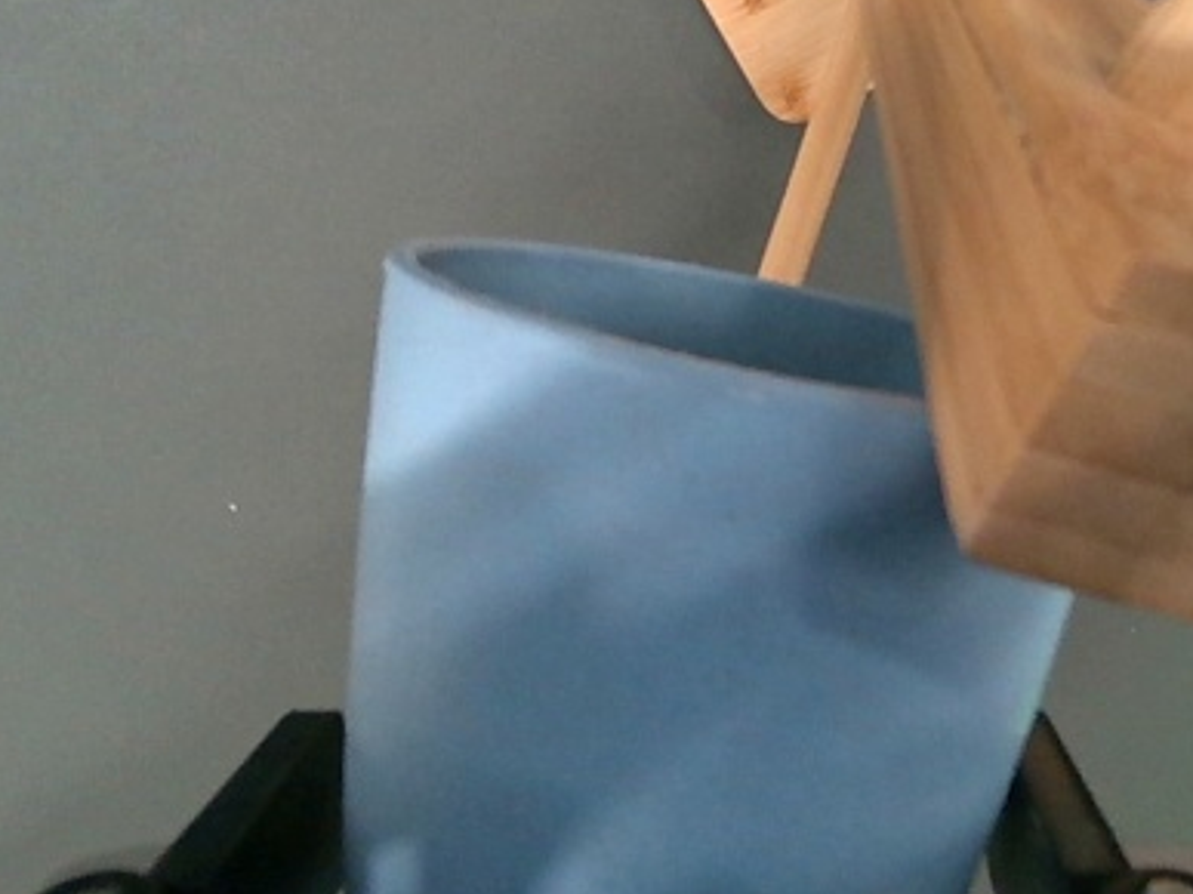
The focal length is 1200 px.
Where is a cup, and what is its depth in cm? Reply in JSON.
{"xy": [695, 698], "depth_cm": 10.1}
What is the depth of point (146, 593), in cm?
55.1
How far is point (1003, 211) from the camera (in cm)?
9.7
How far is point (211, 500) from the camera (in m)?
0.521
